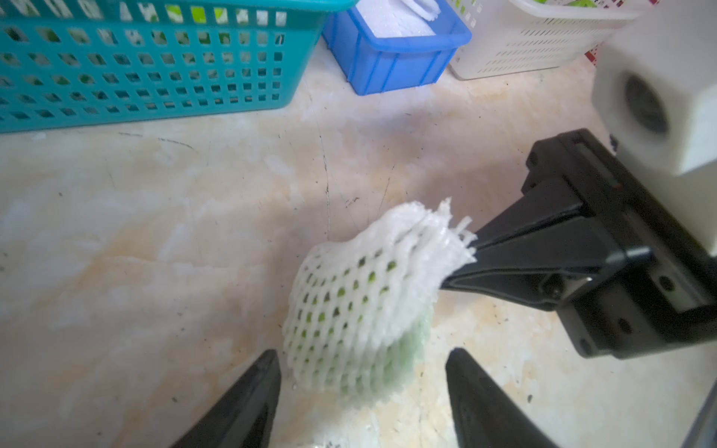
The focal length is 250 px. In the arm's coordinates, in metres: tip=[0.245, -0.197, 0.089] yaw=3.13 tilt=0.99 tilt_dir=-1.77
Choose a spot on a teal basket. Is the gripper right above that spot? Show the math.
Teal basket: at (105, 61)
Spot straight below the gripper: (328, 365)
Error right in the image ≈ -0.139 m
Error up in the image ≈ 0.132 m
Image right, in the arm's axes = (cos(yaw), sin(yaw)) = (cos(3.13), sin(3.13)) = (-1.000, 0.012)
Image up, in the arm's axes = (-sin(yaw), cos(yaw)) = (-0.012, -1.000)
Move = error right × image right + error up × image up = -0.139 × (-1.000, 0.012) + 0.132 × (-0.012, -1.000) = (0.137, -0.134) m
Goal = tip + move = (0.245, -0.197) + (0.137, -0.134) = (0.382, -0.331) m
Distance to move = √(0.137² + (-0.134)²) = 0.192 m
Lined up (within 0.02 m)? 0.192 ≥ 0.02, so no
